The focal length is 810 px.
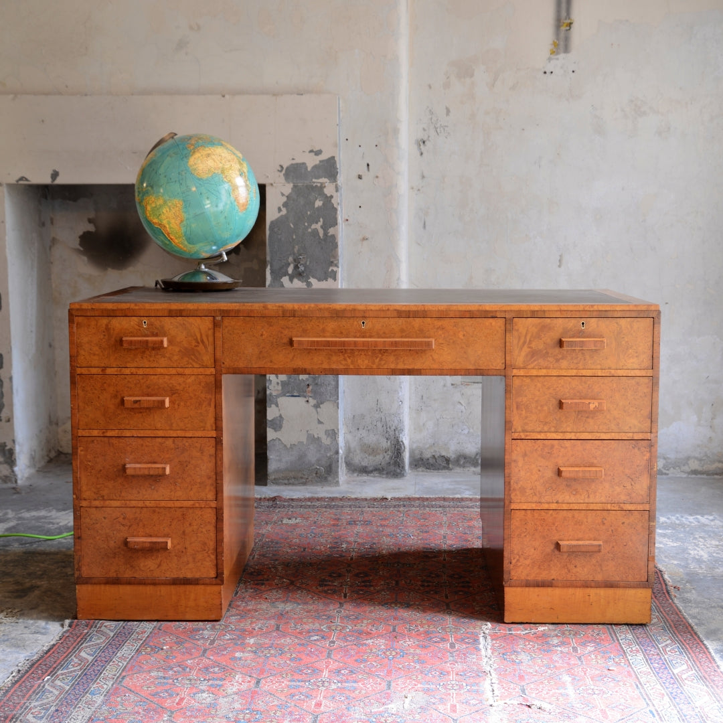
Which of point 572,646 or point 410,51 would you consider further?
point 410,51

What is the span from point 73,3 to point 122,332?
7.96 ft

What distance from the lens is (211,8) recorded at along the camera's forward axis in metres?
4.17

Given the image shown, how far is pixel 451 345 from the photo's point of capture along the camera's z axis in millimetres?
2615

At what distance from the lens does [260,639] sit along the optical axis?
8.46ft

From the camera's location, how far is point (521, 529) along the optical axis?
8.70 ft

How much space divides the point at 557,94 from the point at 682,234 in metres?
1.02

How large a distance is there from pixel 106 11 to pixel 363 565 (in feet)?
10.1

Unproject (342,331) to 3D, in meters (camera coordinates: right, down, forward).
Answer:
(-0.06, -0.10, 2.62)

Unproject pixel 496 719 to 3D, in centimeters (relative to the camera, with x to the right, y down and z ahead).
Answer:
(35, 94, 212)

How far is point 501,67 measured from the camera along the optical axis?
4.35 meters

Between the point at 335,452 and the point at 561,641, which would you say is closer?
the point at 561,641

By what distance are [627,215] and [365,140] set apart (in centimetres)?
149

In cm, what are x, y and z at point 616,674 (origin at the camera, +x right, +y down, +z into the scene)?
(74, 91, 236)

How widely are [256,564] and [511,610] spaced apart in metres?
1.07

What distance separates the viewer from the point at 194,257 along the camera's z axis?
2.97m

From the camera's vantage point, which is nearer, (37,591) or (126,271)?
(37,591)

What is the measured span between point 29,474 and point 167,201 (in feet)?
7.85

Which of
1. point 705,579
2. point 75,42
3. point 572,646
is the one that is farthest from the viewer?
point 75,42

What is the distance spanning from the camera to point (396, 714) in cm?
215

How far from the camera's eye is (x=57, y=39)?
419 cm

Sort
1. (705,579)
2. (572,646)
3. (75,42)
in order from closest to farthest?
(572,646), (705,579), (75,42)

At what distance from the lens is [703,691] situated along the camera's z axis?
2.25 m
